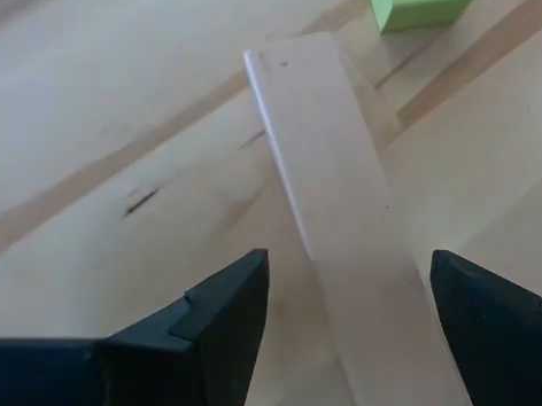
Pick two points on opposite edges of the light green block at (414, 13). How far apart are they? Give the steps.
Actual size ~ 3.3 cm
Edge pixels: (374, 13), (462, 13)
Size in pixels = 462 - 374 = 88 px
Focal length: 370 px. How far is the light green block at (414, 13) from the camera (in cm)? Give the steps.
Depth = focal length * actual size / size in pixels = 370 * 3.3 / 88 = 13.9 cm
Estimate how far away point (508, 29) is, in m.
0.144
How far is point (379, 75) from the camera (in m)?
0.135
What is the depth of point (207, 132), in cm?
12.5
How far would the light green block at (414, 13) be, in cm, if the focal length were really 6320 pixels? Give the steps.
Depth = focal length * actual size / size in pixels = 6320 * 3.3 / 88 = 237.0 cm
